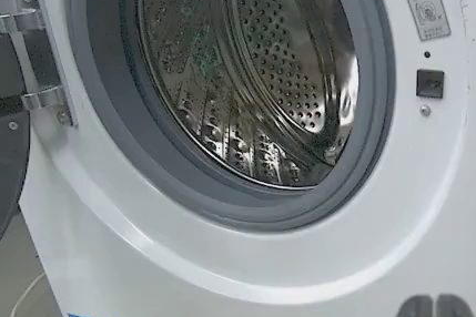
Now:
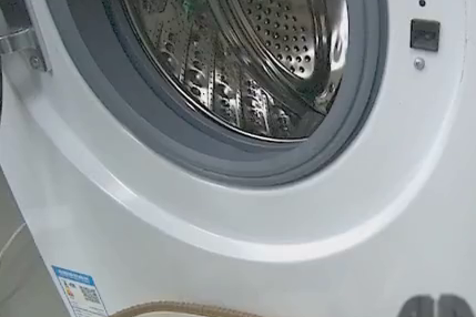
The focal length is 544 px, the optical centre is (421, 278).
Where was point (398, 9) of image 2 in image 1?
[405, 61]
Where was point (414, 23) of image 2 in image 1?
[420, 73]
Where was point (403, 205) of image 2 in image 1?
[411, 245]
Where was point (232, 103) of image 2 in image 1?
[246, 157]
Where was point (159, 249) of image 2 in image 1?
[173, 295]
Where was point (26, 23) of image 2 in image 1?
[55, 81]
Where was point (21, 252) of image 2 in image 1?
[37, 302]
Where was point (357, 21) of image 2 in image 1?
[367, 72]
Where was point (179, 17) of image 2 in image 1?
[196, 77]
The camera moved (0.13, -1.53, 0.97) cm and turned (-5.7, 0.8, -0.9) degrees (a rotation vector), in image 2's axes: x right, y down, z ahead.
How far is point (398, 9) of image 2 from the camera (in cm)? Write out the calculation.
In image 1: (405, 61)
Lens distortion: small
Corrected for the turn = (405, 61) rotated by (5.7, -0.8, 0.9) degrees = (400, -5)
Shift in y = -5 - 9 = -14 px
Pixels from centre = -5 - 278 = -283 px
Depth = (focal length · move down - pixels from centre · move ahead) / shift = (544 · (-1.53) - (-283) · 0.97) / (-14) = (-832.32 - (-274.51)) / (-14) = -557.81 / (-14) = 39.8 cm
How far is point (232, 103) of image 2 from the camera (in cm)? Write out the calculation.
In image 1: (246, 157)
Lens distortion: small
Corrected for the turn = (246, 157) rotated by (5.7, -0.8, 0.9) degrees = (235, 95)
Shift in y = 95 - 103 = -8 px, too small to triangulate
Depth ≈ 73.0 cm
